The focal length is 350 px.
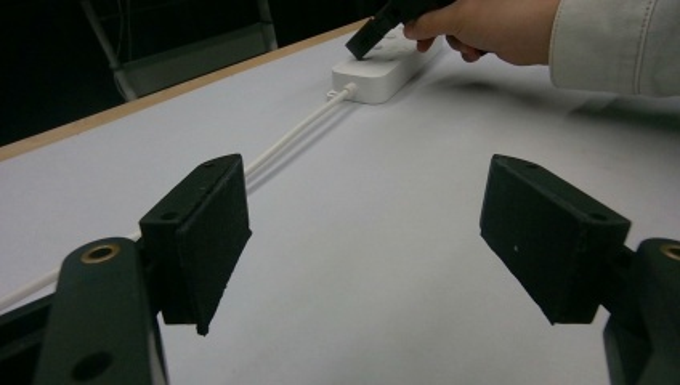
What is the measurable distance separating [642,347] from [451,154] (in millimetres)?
243

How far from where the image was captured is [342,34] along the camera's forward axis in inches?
24.51

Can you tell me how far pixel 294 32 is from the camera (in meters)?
2.088

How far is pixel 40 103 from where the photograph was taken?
1.511 metres

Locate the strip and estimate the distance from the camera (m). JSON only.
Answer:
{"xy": [385, 74], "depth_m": 0.367}

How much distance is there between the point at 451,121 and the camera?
1.117ft

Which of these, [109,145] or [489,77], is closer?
[109,145]

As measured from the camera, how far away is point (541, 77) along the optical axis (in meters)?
0.397

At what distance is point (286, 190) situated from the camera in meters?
0.281

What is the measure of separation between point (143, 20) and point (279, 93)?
175.9 cm

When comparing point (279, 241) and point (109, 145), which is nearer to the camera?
point (279, 241)

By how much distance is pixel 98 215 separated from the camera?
0.913ft

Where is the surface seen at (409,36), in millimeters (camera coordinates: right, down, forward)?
(74, -166, 367)

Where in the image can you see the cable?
(294, 132)

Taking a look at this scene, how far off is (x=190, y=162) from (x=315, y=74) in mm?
220

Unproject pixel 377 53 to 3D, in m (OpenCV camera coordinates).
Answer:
(0.045, -0.167, 0.417)

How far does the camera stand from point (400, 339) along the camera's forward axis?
17.7 centimetres

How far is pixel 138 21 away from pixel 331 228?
199.2 cm

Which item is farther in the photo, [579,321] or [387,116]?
[387,116]
